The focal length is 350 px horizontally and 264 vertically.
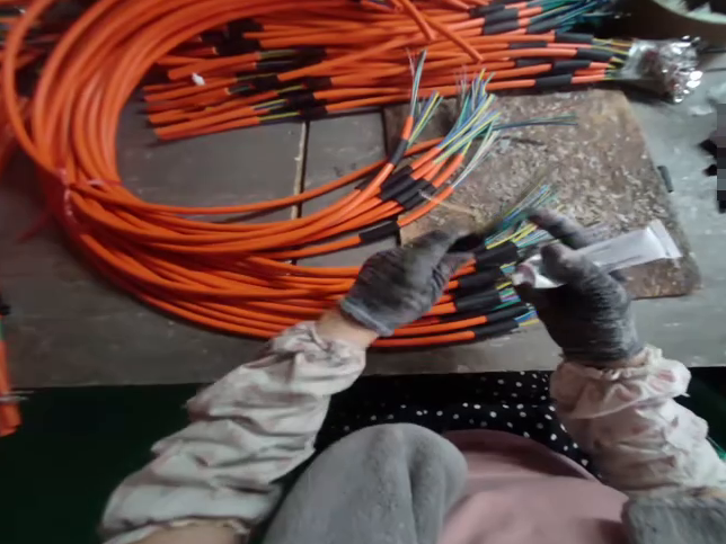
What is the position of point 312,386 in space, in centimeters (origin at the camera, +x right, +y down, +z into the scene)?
(-3.5, 11.7, 28.4)

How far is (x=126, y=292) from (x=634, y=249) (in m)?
0.536

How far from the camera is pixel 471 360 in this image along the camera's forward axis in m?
0.398

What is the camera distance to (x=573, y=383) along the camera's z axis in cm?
27.7

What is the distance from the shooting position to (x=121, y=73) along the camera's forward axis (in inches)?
19.85

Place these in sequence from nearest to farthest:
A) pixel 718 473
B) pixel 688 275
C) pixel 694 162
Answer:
pixel 718 473 < pixel 688 275 < pixel 694 162

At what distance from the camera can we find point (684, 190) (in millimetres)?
424

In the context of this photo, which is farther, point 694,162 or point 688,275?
point 694,162

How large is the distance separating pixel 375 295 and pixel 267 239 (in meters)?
0.220

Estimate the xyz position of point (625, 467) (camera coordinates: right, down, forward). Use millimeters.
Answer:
(225, 223, 270)

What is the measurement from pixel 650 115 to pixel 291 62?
1.742 ft

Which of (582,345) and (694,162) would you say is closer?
(582,345)

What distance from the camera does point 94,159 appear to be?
0.507 m

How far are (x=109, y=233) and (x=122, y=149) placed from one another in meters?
0.185

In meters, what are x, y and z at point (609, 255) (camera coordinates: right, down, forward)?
(0.178, -0.015, 0.225)

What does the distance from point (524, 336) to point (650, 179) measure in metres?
0.340

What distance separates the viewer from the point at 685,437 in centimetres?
24.9

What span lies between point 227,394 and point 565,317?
273 mm

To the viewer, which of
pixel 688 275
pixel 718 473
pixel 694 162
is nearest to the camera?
pixel 718 473

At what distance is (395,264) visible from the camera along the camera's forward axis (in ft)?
0.914

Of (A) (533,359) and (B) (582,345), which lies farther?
(A) (533,359)

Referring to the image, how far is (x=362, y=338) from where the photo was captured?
29.7 cm

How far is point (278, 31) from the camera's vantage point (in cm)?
48.3
